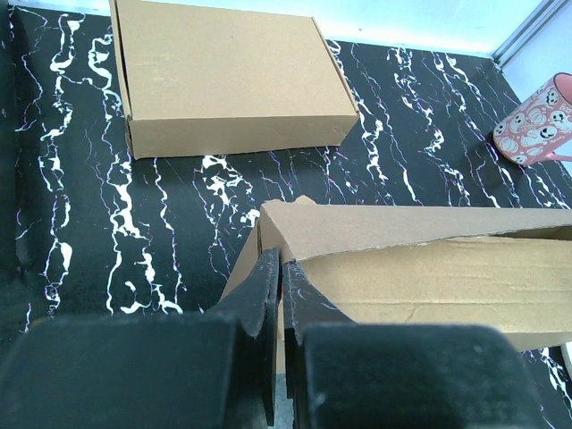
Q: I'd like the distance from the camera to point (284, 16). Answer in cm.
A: 46.9 cm.
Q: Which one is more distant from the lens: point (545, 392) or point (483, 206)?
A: Point (483, 206).
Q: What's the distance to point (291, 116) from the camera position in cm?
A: 38.7 cm.
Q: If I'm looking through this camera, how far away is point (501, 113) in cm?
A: 62.7 cm.
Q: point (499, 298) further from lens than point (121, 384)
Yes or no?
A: Yes.
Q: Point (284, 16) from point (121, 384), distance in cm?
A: 52.5 cm.
